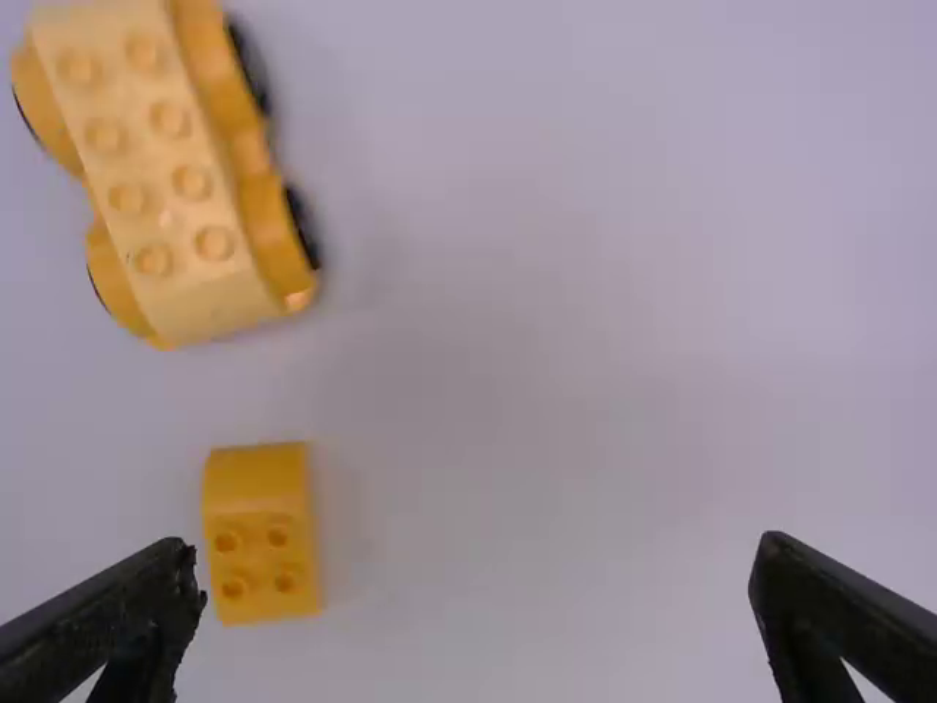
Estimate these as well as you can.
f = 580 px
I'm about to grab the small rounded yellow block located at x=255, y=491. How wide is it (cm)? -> 3.1 centimeters
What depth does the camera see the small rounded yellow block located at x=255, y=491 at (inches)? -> 6.6 inches
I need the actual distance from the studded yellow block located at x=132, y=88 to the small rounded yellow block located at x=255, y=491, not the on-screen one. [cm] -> 10.8 centimeters
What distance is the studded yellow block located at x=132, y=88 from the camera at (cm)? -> 12.7 centimeters
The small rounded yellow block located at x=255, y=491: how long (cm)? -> 5.3 centimeters
